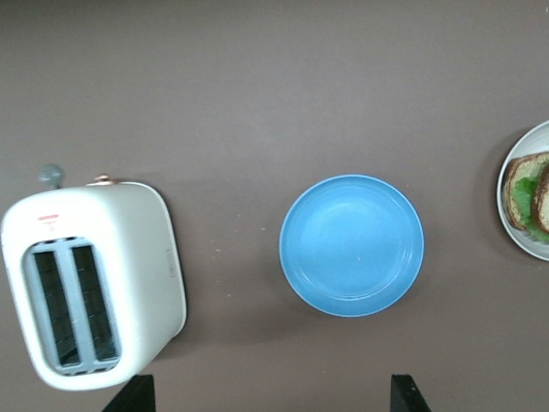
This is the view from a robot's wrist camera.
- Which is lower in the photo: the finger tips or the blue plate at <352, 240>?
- The finger tips are lower in the photo.
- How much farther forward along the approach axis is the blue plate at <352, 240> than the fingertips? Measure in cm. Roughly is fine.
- It's 41 centimetres.
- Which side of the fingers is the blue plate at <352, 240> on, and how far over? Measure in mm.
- Maybe 84 millimetres right.
